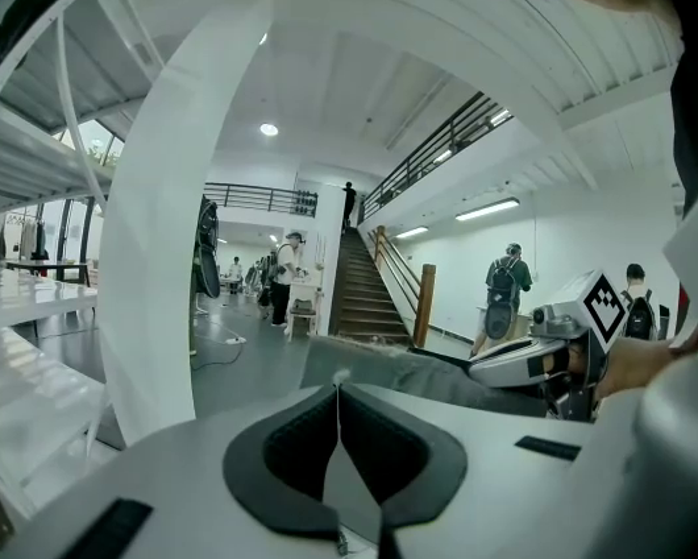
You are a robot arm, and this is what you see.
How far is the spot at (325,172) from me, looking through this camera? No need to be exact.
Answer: about 5.7 m
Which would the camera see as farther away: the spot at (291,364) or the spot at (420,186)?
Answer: the spot at (420,186)
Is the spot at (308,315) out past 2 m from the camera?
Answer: yes
